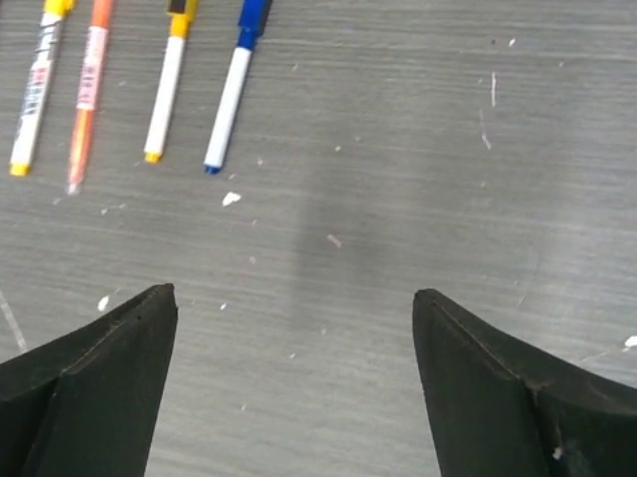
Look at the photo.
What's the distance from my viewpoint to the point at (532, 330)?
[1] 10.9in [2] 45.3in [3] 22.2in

1

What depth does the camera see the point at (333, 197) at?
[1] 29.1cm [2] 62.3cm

1

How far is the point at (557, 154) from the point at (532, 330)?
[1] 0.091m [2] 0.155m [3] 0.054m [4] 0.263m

1

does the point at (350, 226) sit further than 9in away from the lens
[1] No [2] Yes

2

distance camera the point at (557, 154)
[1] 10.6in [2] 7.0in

1

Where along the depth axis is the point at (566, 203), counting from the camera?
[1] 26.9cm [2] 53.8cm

1

